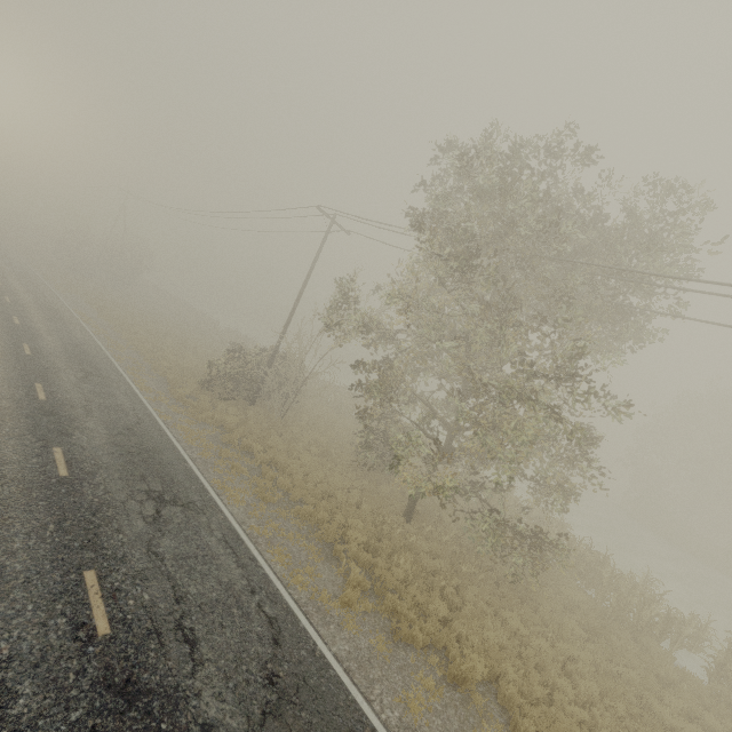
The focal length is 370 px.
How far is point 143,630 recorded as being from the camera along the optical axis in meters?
6.39

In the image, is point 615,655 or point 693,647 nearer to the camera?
point 615,655

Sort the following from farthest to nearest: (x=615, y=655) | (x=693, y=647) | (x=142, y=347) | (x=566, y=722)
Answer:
1. (x=142, y=347)
2. (x=693, y=647)
3. (x=615, y=655)
4. (x=566, y=722)

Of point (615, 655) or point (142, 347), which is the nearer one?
point (615, 655)

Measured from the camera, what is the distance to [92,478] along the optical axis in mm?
9688

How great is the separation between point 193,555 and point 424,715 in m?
5.91

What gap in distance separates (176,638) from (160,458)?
682 centimetres

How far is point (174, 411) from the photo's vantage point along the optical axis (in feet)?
55.0

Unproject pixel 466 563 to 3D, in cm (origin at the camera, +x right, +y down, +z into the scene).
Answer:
(348, 685, 1271)

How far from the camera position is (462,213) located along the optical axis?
11.6 m

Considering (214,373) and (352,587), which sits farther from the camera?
(214,373)

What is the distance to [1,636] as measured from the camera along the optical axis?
5.50 meters

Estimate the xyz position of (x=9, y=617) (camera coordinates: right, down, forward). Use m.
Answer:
(-5.64, 3.97, 5.79)

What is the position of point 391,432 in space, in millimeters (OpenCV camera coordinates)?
(1277, 3319, 18156)

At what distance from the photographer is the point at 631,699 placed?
10055mm

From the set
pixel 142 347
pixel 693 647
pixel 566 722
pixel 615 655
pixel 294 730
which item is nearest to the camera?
pixel 294 730

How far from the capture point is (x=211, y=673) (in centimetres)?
616

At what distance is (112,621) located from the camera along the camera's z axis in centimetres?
633

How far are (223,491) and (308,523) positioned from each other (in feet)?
9.76

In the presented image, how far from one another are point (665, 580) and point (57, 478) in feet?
102
